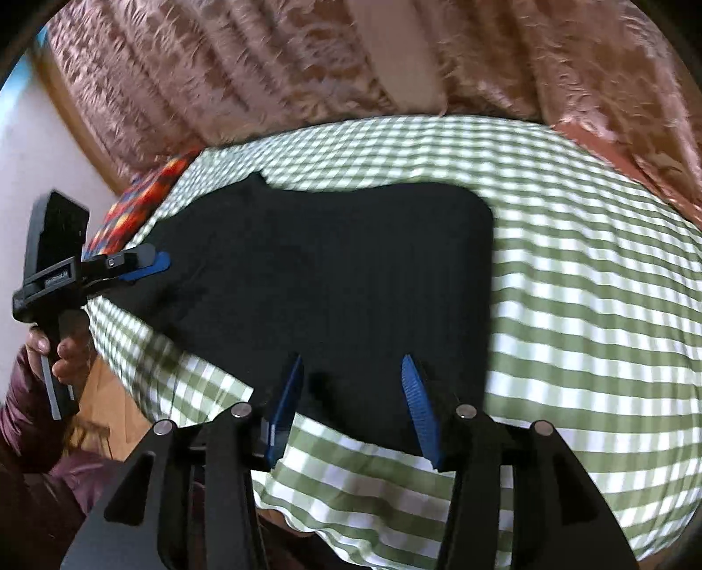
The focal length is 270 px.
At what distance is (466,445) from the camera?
0.06 meters

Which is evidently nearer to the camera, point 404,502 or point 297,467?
point 404,502

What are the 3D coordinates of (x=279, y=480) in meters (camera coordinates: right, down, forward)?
(-0.046, 0.126, 0.138)

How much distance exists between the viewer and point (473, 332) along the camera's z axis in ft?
0.50

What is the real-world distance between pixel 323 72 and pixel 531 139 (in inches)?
14.20

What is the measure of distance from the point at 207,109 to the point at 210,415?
63.3 cm

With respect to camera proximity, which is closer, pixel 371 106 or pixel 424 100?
pixel 424 100

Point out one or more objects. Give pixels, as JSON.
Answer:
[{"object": "patterned curtain", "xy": [262, 65]}, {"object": "black pants", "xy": [324, 272]}, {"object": "green checked sheet", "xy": [593, 307]}]

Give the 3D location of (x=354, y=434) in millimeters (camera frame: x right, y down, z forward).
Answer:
(2, 89, 145)

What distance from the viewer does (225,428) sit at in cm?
6.3

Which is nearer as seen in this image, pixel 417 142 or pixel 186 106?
pixel 417 142

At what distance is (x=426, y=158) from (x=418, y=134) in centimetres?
7.9

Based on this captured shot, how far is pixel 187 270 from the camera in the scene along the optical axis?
0.28 meters

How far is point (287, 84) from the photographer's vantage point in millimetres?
398

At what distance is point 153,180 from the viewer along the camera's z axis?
54.5cm

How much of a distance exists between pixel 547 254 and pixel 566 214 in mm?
74

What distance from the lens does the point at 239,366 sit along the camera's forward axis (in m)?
0.19

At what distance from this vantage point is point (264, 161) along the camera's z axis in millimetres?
443
